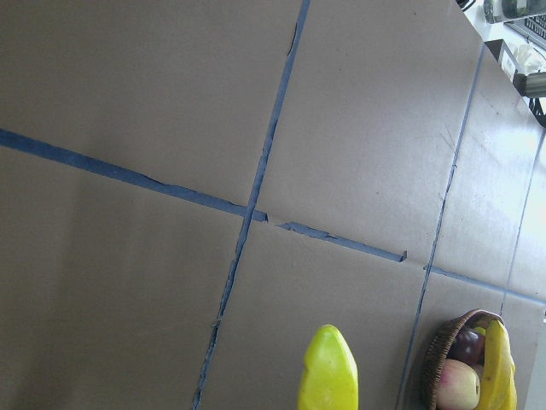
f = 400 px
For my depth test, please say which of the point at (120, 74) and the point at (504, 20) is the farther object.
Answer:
The point at (504, 20).
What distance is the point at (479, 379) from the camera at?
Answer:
Around 64.6 cm.
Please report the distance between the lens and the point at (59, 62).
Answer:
Around 26.5 cm.
